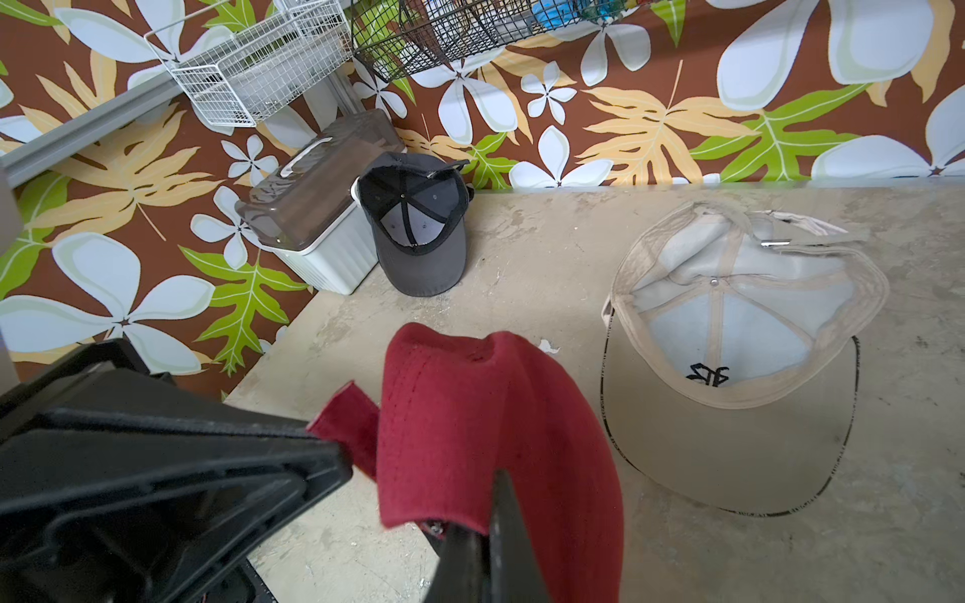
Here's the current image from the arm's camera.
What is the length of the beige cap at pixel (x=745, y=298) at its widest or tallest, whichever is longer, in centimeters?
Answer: At full length, the beige cap at pixel (x=745, y=298) measures close to 26.1 centimeters.
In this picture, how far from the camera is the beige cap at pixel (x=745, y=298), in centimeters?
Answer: Along the camera's viewing axis, the beige cap at pixel (x=745, y=298) is 36.4 centimeters out.
